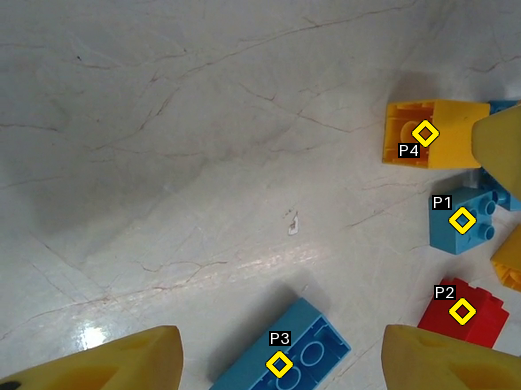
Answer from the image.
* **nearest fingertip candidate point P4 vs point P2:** Point P4.
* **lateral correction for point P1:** 104mm right.
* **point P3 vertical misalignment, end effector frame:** 62mm down.
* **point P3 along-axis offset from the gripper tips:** 47mm.
